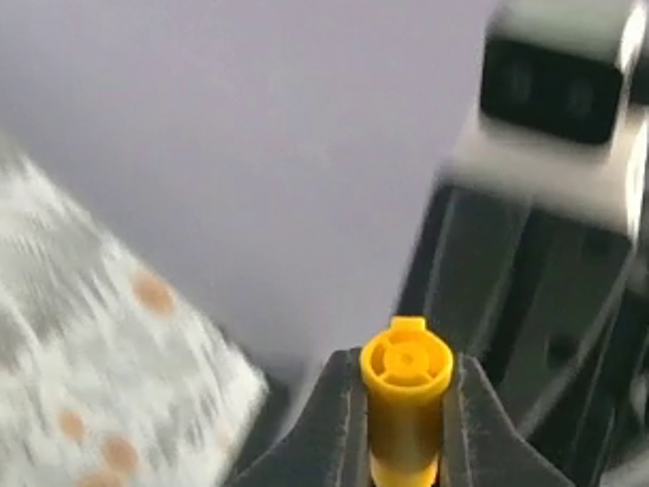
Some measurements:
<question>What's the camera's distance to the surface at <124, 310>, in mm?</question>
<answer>The surface at <124, 310> sits about 734 mm away.</answer>
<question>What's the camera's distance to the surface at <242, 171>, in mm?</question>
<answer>The surface at <242, 171> sits about 821 mm away.</answer>
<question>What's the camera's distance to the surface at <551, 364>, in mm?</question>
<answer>The surface at <551, 364> sits about 232 mm away.</answer>
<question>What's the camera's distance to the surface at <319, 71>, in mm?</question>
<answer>The surface at <319, 71> sits about 774 mm away.</answer>
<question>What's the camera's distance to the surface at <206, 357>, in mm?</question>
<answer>The surface at <206, 357> sits about 765 mm away.</answer>
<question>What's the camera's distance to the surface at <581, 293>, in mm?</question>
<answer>The surface at <581, 293> sits about 237 mm away.</answer>
